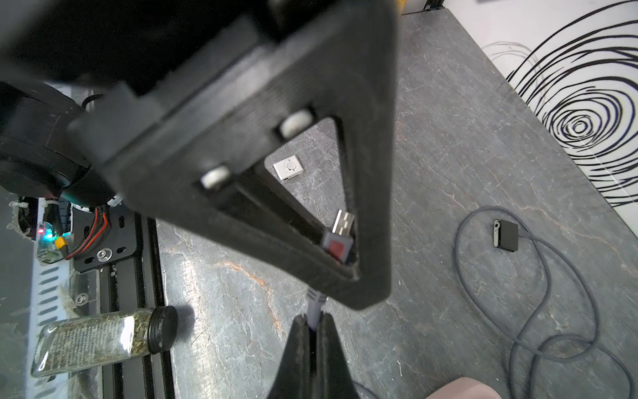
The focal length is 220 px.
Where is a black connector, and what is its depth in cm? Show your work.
Location: (506, 229)
Endpoints: (505, 250), (506, 220)
Size in pixels = sqrt((506 - 505)^2 + (250 - 220)^2) = 30 px
Physical size ≈ 4.2 cm
Depth = focal length * physical size / size in pixels = 220 * 4.2 / 30 = 30.8 cm
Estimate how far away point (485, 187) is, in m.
0.374
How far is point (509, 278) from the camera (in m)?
0.321
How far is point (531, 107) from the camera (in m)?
0.480
